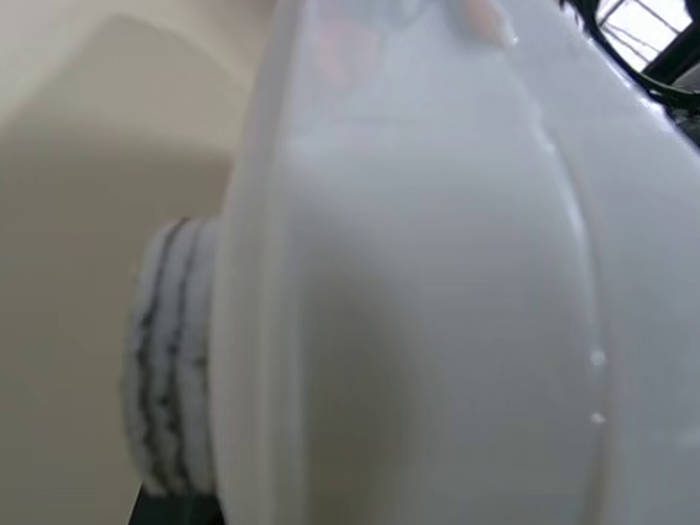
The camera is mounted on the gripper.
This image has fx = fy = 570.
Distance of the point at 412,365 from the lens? Roughly 6.0 centimeters
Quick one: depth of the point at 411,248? Roughly 6.1 centimeters
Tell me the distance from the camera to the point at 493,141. Roughly 6.6 centimeters
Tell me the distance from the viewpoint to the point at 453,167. Roughly 6.4 centimeters
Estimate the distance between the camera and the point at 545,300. Roughly 5.9 centimeters
